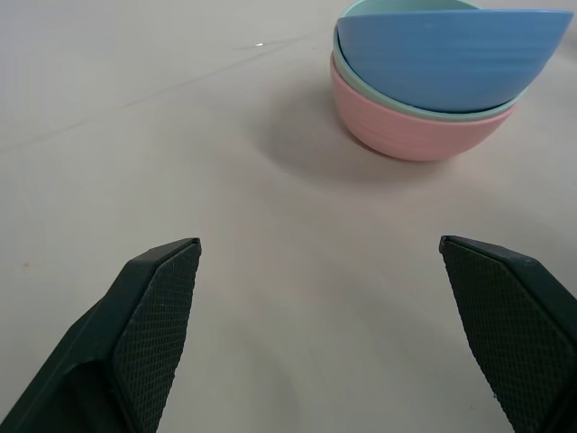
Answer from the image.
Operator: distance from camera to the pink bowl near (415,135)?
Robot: 221 mm
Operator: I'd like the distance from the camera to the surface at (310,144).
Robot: 275 mm
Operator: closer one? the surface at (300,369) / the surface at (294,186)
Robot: the surface at (300,369)
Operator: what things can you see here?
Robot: stacked bowls, two dark gripper fingers, a pale surface
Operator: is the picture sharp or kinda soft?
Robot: a bit soft and grainy
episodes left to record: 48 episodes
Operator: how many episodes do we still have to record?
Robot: 48 episodes
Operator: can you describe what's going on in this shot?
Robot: a few pastel bowls are stacked together near the top right of a pale, mostly bare surface, with the top one sitting tilted. two dark gripper fingers with textured pads poke in from the bottom corners, and nothing is held between them.
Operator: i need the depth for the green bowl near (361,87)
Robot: 219 mm
